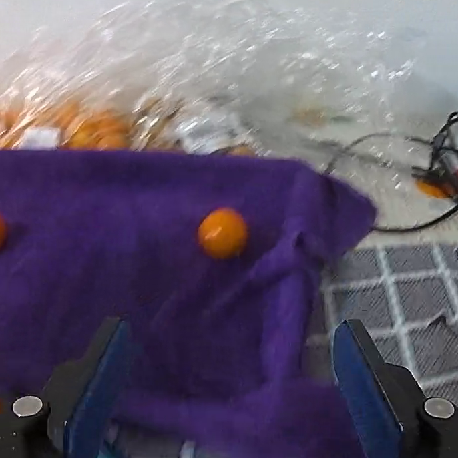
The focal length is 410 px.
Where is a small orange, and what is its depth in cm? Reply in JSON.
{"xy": [221, 234], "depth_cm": 27.2}
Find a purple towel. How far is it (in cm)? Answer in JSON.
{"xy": [102, 228], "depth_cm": 31.3}
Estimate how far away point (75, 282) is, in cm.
27.3
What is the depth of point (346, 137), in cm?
37.5
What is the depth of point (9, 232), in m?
0.32
